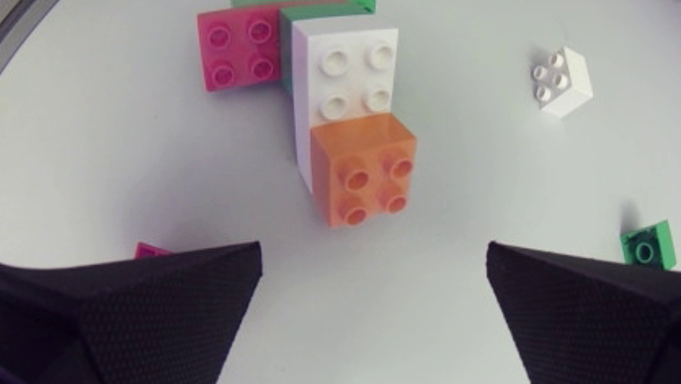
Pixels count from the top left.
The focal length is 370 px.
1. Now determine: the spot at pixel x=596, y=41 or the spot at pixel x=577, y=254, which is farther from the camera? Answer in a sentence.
The spot at pixel x=596, y=41 is farther.
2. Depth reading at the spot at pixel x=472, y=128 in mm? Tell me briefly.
Roughly 185 millimeters from the viewpoint.
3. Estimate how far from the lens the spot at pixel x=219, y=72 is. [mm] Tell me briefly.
Around 132 millimeters.
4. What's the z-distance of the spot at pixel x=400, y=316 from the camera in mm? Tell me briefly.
150 millimeters.
